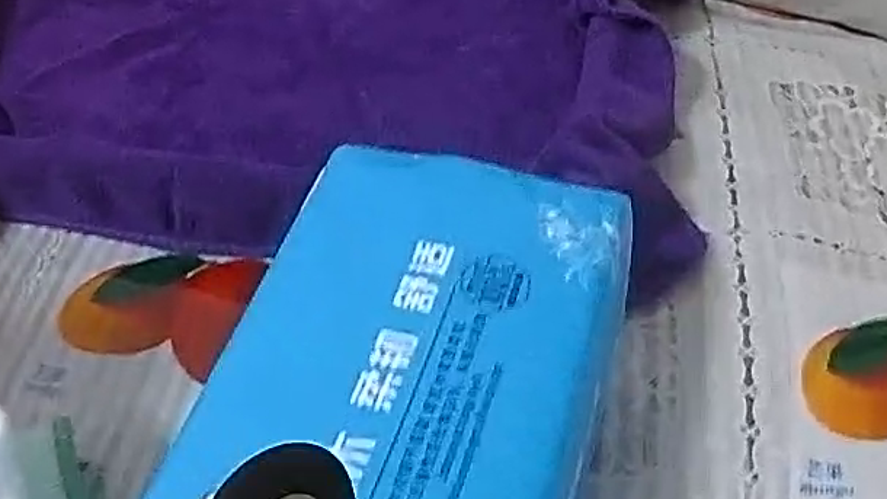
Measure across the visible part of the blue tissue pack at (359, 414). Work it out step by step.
Real size ~ 8.8 cm
Opposite edges: (211, 377), (582, 470)
Size in the image = sqrt((582 - 211)**2 + (470 - 377)**2) = 382 px
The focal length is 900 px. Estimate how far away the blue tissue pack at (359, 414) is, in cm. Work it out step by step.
Distance = focal length * real size / size in the image = 900 * 8.8 / 382 = 20.7 cm
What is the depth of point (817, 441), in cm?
23.2
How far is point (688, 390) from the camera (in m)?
0.251
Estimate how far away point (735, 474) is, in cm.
23.1
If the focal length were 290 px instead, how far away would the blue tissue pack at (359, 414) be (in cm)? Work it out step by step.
Distance = focal length * real size / size in the image = 290 * 8.8 / 382 = 6.7 cm
